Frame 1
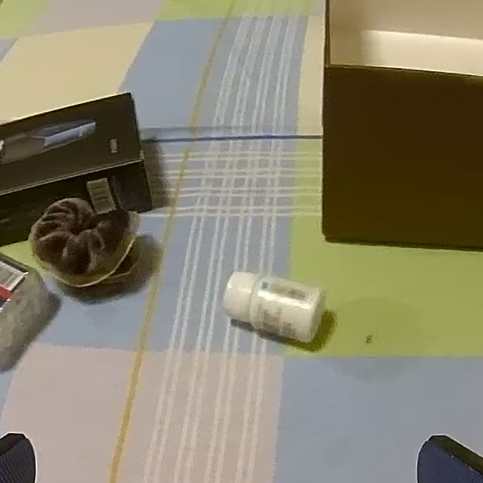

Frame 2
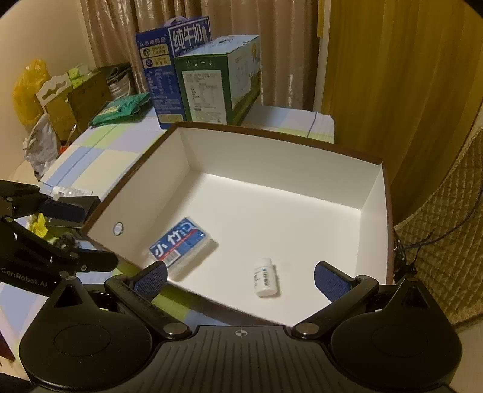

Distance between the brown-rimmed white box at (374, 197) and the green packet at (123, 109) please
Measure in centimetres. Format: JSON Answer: {"result_cm": 72.0}
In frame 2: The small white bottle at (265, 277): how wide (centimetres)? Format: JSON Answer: {"result_cm": 3.1}
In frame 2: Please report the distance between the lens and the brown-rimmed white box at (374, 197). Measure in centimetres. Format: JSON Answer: {"result_cm": 29.3}
